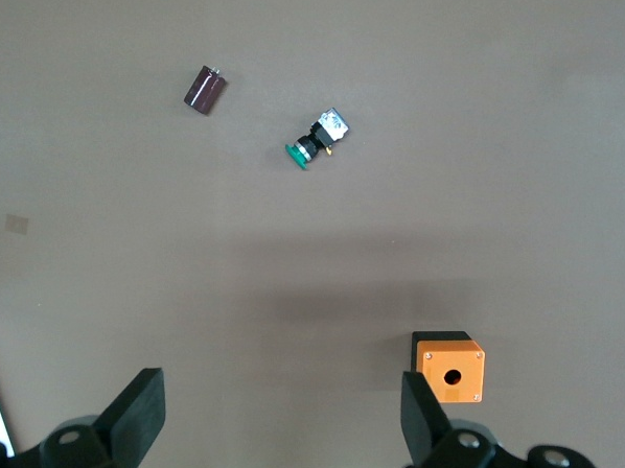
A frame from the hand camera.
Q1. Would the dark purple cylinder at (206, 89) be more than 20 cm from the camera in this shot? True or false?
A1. True.

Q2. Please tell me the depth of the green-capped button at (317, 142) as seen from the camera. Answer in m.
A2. 0.501 m.

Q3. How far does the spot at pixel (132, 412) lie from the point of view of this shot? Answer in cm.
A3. 12.3 cm.

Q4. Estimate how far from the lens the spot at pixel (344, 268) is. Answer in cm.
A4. 55.0 cm.

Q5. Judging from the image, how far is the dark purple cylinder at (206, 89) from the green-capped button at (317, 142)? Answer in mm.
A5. 150 mm.

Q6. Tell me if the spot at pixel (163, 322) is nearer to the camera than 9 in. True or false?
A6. False.

